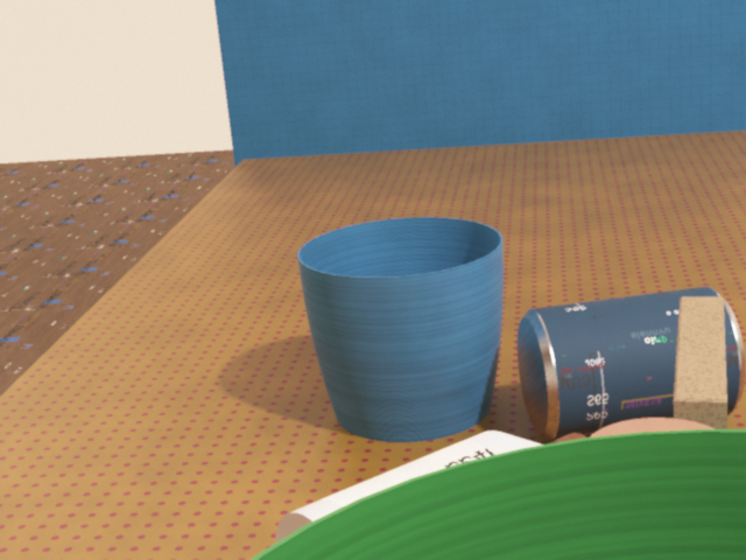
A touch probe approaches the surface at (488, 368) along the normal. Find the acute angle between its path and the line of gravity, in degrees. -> 80 deg.
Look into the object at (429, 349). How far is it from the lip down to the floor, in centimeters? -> 10.0cm.
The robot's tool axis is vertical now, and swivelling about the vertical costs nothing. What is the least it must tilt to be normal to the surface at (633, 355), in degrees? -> 61 deg.
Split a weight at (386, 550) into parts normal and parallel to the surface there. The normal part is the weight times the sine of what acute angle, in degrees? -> 0 deg.
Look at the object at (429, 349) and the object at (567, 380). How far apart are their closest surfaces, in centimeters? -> 1.1cm.
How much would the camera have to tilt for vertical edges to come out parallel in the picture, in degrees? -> 18 deg.
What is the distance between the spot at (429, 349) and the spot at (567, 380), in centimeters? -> 7.8cm.
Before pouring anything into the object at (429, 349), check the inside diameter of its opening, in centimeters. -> 11.7cm.
